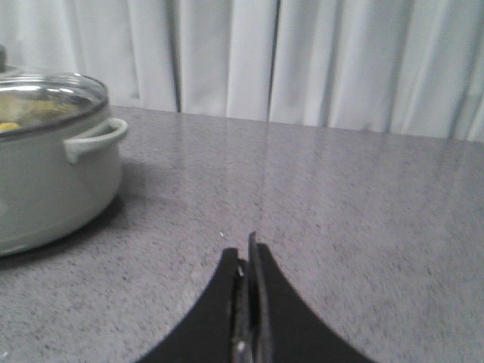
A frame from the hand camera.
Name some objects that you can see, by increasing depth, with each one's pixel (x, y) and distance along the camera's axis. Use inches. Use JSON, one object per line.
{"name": "gray cooking pot", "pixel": [60, 163], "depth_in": 14.1}
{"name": "glass pot lid", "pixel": [30, 101], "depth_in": 19.5}
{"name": "white curtain", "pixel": [417, 66], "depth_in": 26.7}

